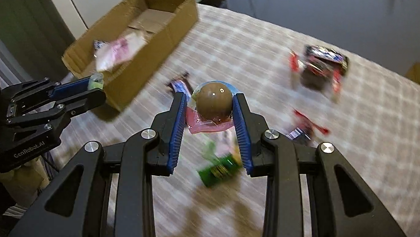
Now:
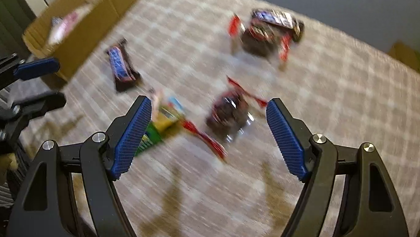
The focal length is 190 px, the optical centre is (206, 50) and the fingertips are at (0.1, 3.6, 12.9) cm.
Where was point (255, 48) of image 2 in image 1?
[313, 82]
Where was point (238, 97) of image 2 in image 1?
[310, 128]
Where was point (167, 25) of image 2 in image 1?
[227, 58]
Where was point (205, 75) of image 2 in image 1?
[271, 108]
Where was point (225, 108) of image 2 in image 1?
[300, 138]
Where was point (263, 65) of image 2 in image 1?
[319, 97]
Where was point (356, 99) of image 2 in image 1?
[391, 122]
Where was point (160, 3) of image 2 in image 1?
[214, 35]
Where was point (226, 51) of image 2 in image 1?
[287, 85]
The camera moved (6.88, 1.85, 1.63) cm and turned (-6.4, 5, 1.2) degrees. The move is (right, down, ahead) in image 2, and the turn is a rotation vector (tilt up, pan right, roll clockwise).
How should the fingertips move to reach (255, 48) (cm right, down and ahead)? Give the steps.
In image 1: (313, 82)
Lens distortion: too large to triangulate
Estimated depth ≈ 24.0 cm
Right of the camera = (x − centre x) × depth / focal length = (255 − 206) × 24.0 / 190 = 6.2 cm
Down from the camera = (y − centre y) × depth / focal length = (48 − 50) × 24.0 / 190 = -0.3 cm
Offset = (right, down, depth) − fingertips = (6.2, -0.3, 24.0) − (0.1, 3.6, 12.9) = (6.1, -3.9, 11.1) cm
Between the fingers? no
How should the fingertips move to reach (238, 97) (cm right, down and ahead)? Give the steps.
In image 1: (310, 128)
Lens distortion: too large to triangulate
Estimated depth ≈ 17.7 cm
Right of the camera = (x − centre x) × depth / focal length = (238 − 206) × 17.7 / 190 = 3.0 cm
Down from the camera = (y − centre y) × depth / focal length = (97 − 50) × 17.7 / 190 = 4.4 cm
Offset = (right, down, depth) − fingertips = (3.0, 4.4, 17.7) − (0.1, 3.6, 12.9) = (2.9, 0.8, 4.8) cm
Between the fingers? no
